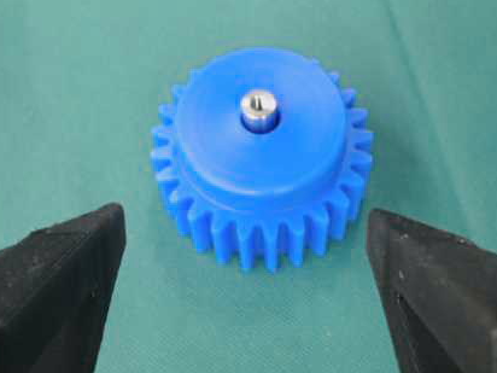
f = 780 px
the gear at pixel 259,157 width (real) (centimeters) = 7.8
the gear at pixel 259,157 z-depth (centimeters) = 25.9
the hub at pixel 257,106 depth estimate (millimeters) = 266
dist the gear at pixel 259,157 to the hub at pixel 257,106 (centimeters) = 1.9
